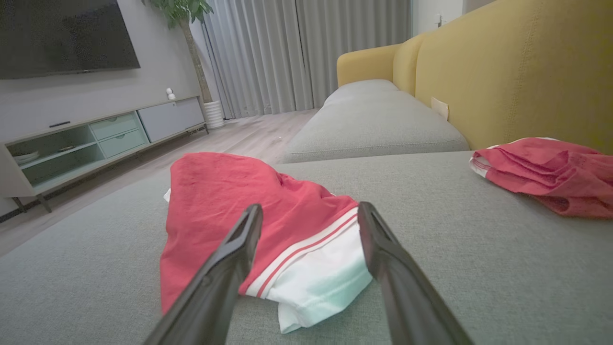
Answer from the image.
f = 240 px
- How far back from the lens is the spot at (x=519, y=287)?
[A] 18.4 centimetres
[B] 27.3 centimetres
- [A] 18.4 centimetres
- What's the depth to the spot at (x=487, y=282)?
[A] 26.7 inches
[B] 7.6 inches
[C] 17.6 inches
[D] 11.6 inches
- [B] 7.6 inches
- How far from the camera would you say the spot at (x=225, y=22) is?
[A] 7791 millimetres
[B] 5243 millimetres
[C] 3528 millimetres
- [C] 3528 millimetres
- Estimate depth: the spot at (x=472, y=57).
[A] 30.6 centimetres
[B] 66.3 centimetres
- [B] 66.3 centimetres
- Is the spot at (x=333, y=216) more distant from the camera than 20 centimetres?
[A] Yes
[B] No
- [A] Yes
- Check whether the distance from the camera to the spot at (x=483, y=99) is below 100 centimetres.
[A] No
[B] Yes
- [B] Yes
